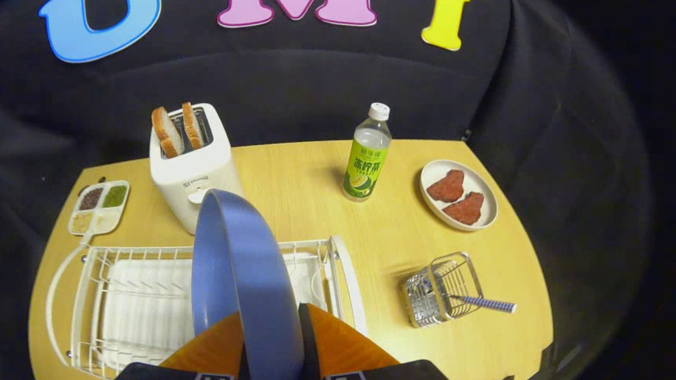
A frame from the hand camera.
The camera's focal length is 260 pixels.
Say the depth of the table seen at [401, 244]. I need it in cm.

43.9 centimeters

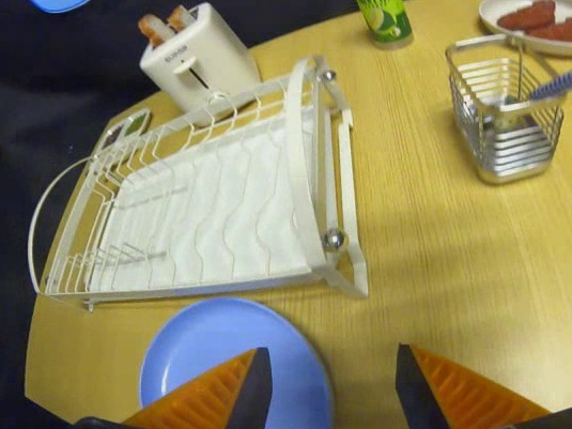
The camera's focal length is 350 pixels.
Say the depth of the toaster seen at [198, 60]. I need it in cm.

41.6 centimeters

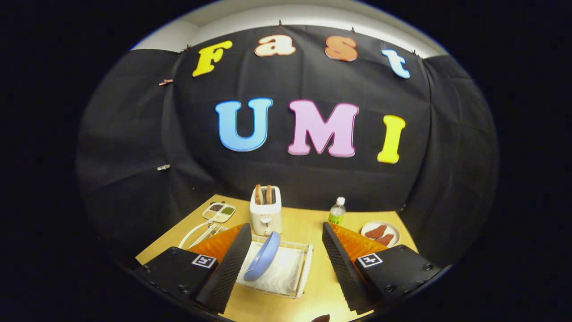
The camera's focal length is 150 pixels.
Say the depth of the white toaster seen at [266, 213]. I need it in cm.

49.4 centimeters

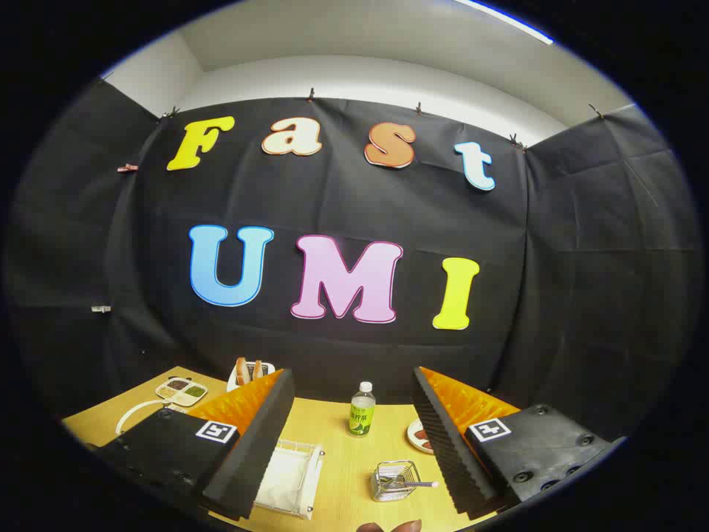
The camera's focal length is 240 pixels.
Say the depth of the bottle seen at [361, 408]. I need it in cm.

47.3 centimeters

